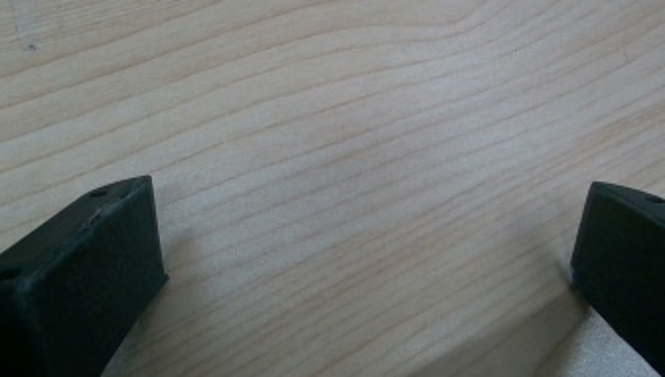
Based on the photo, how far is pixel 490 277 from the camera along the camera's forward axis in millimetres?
98

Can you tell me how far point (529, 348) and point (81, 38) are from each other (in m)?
0.143

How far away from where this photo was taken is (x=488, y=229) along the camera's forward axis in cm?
10.2

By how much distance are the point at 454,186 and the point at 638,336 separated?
4.8 centimetres

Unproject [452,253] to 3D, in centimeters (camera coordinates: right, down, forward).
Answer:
(2.8, 1.5, 10.0)

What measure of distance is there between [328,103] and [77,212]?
0.067 metres

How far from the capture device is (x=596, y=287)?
8.2 cm

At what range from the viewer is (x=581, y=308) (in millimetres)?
95

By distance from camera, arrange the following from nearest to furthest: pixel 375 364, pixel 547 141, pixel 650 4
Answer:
pixel 375 364
pixel 547 141
pixel 650 4

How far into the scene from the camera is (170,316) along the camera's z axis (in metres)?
0.093

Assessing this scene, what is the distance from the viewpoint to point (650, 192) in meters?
0.107

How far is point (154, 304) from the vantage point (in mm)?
94

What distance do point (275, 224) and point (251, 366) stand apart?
0.103 feet

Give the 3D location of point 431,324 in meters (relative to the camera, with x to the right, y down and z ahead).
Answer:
(0.021, 0.029, 0.093)

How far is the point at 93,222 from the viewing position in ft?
0.219

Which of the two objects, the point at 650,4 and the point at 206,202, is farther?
the point at 650,4

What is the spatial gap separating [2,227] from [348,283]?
0.083 metres

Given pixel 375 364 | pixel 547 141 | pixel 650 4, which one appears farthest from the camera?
pixel 650 4

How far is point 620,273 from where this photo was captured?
76 mm

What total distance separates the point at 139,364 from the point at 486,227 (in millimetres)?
83

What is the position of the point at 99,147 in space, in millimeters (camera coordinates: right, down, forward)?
(-60, -11, 109)

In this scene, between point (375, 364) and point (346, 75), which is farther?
point (346, 75)
